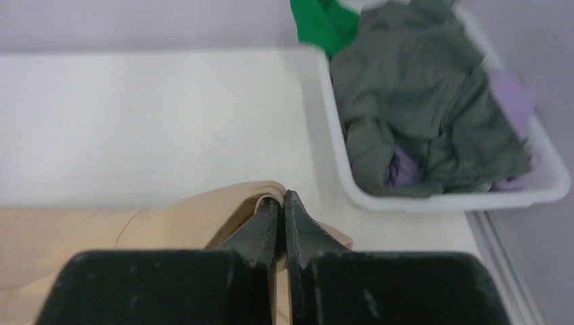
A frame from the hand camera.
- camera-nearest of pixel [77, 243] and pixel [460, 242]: pixel [77, 243]
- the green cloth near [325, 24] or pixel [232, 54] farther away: pixel [232, 54]
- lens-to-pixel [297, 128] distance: 19in
